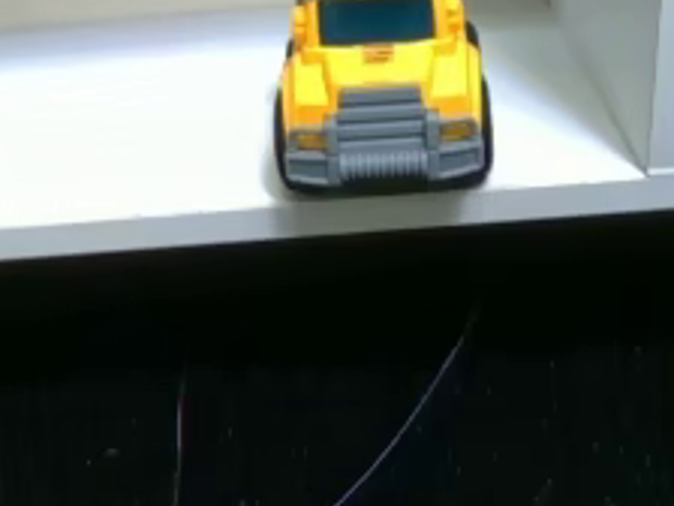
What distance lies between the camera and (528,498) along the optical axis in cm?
31.9

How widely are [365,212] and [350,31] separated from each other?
0.055 meters

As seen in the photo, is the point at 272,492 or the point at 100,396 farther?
the point at 100,396

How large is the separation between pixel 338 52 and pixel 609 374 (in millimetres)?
167

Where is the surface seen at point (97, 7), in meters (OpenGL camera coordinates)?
(-0.115, 0.117, -0.477)

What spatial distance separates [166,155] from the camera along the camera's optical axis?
33.8 centimetres

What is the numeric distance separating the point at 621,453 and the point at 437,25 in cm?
15.8

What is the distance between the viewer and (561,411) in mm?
357

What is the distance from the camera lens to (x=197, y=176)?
1.055 ft

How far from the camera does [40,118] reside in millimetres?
376

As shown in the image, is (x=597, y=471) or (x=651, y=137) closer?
(x=651, y=137)

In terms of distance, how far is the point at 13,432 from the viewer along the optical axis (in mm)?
370

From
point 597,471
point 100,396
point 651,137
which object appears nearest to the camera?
point 651,137

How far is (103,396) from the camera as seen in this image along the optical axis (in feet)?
1.265

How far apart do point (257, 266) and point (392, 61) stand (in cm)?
19.2

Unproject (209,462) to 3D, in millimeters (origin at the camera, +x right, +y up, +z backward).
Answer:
(-46, -75, -346)

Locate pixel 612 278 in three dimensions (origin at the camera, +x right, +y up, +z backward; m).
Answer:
(0.122, -0.012, -0.432)

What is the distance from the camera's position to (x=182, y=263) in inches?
18.50

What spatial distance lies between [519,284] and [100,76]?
20.1 cm

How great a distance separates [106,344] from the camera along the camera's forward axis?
418 millimetres

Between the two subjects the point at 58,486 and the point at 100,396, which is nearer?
the point at 58,486

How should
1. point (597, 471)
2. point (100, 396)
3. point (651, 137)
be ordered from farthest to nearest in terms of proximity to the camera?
point (100, 396) > point (597, 471) > point (651, 137)

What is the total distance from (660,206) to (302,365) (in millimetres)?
158
